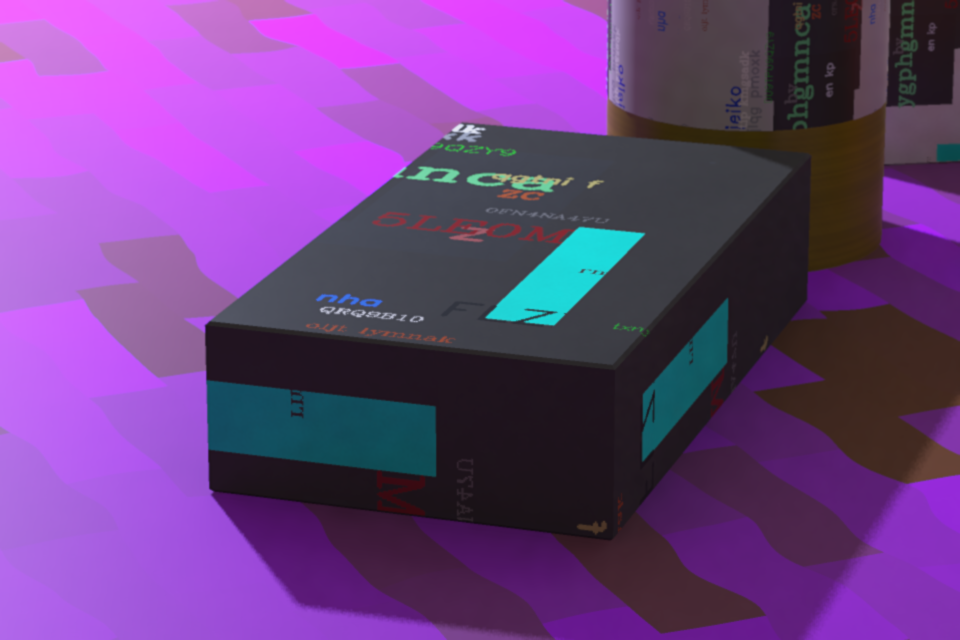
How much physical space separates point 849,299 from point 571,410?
0.608ft

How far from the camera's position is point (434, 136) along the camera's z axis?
44.48 inches

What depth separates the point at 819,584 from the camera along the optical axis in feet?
2.617

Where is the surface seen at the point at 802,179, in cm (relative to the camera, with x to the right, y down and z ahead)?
(8.2, -3.6, 95.9)

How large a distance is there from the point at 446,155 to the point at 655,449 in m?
0.145

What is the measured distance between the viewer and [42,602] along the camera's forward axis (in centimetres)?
78.9

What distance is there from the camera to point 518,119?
1148 millimetres

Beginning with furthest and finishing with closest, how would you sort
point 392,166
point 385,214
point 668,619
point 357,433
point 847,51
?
1. point 392,166
2. point 847,51
3. point 385,214
4. point 357,433
5. point 668,619

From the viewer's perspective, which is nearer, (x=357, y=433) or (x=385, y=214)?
(x=357, y=433)

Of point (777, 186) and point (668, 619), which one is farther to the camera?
point (777, 186)

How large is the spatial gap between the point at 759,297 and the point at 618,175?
0.050 meters

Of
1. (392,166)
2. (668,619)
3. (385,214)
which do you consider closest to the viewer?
(668,619)

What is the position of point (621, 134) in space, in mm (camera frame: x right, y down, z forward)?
(38, -50, 1011)

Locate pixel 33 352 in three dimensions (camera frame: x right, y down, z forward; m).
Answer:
(-0.112, 0.008, 0.941)

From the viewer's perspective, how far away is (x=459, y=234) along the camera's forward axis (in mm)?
898

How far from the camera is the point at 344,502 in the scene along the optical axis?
839 mm

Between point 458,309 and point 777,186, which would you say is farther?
point 777,186

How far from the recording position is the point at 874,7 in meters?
0.994

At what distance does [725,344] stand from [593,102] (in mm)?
278

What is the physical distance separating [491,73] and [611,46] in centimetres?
19.2

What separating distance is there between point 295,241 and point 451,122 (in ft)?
0.421

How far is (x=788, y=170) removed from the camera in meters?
0.950

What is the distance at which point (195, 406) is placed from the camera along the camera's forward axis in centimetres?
90.3
